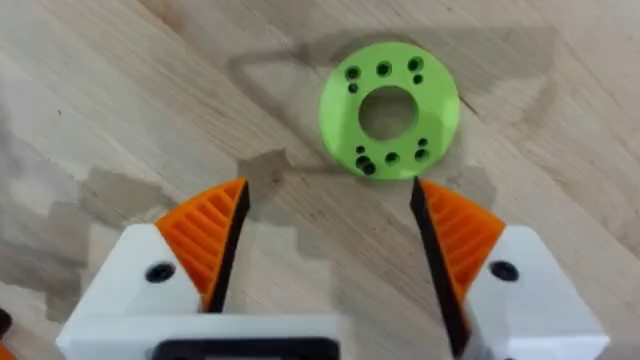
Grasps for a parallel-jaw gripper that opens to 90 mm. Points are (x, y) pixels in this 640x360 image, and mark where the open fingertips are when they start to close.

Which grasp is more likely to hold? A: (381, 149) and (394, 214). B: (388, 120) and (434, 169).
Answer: B

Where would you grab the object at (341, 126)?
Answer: [[377, 117], [389, 185]]

